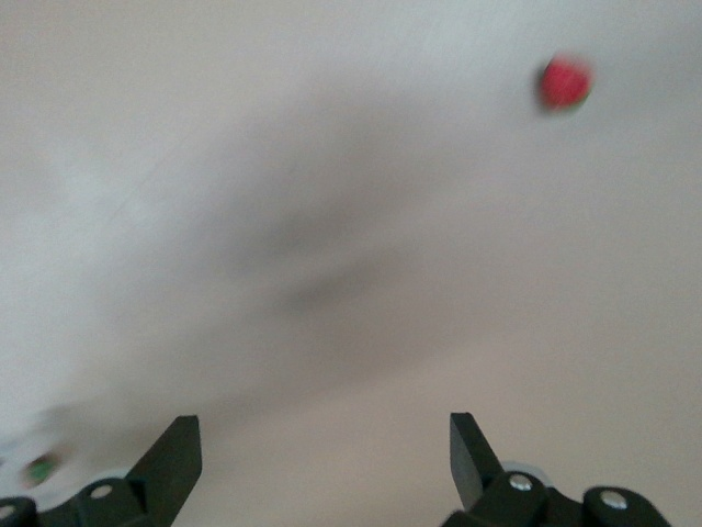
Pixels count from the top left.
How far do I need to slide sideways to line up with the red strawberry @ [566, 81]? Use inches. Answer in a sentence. The left/right gap between the gripper fingers and the red strawberry @ [566, 81] measures 6.5in right.
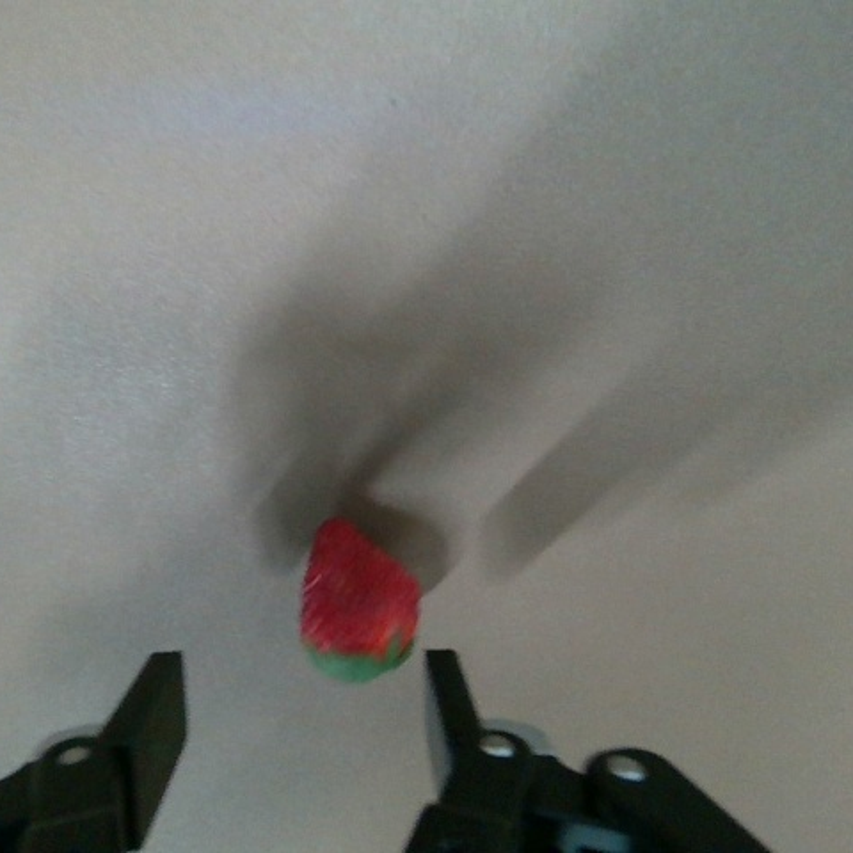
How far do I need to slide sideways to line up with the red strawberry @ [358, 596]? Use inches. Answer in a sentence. The left/right gap between the gripper fingers and the red strawberry @ [358, 596] measures 0.5in right.
